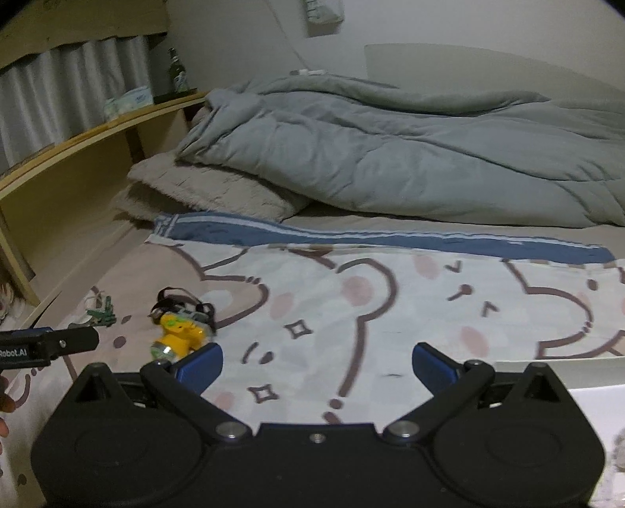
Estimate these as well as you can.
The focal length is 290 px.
From the lens, the grey duvet at column 392, row 155 is about 23.1 inches away.
The actual distance between the grey duvet at column 392, row 155 and the surface at column 105, row 263 is close to 27.5 inches.
The real-world distance between the surface at column 420, row 206 and the surface at column 536, row 386 is approximately 20.6 inches.
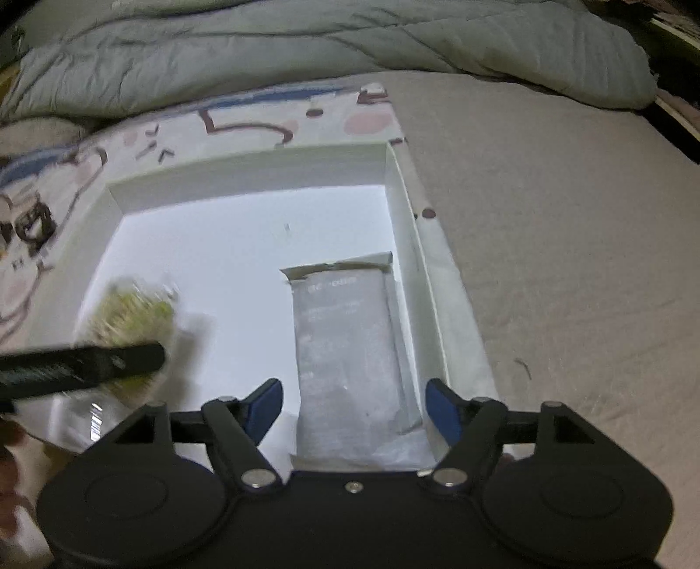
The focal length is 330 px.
From the lens, the bed at column 569, row 219 is about 12.2 inches away.
The actual distance between the surface at column 618, row 255 and the grey packet at column 346, row 350 is close to 12.9 inches.
The real-world distance between the surface at column 582, row 268 and the bed at column 569, row 219 is approximately 3.0 inches.
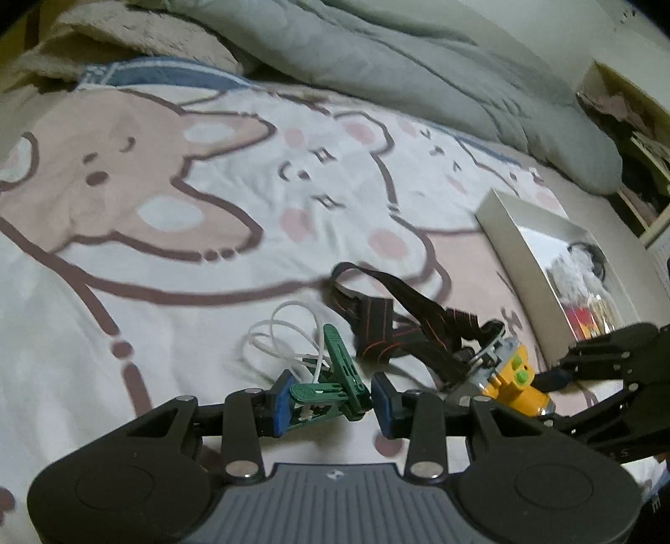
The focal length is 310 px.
From the lens, the white box at column 523, row 251 is about 12.6 inches away.
The actual distance between the white box at column 523, row 251 and the bed sheet at column 167, row 251 is close to 14.5 inches.
The real-world distance between the surface at column 377, row 169 and the surface at column 511, row 234 is approximately 7.6 inches.
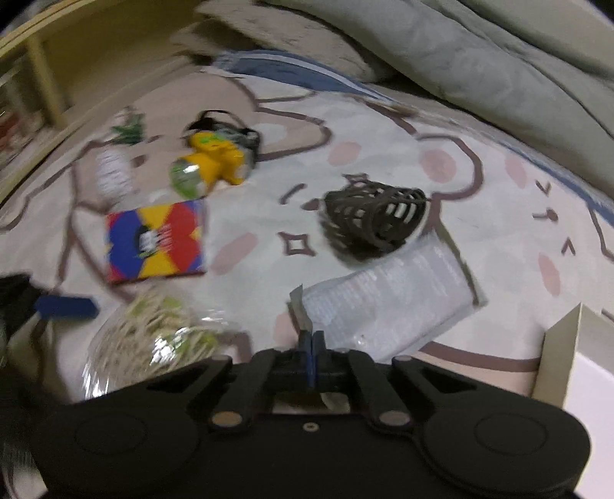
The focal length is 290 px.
From the lens, the grey foil packet at column 387, row 299 is about 6.6 inches away.
The actual distance between the grey foil packet at column 387, row 299 and the surface at column 508, row 59 is close to 22.0 inches.
The real-world distance between the surface at column 432, row 203 and the surface at column 139, row 361 is approximately 11.0 inches.
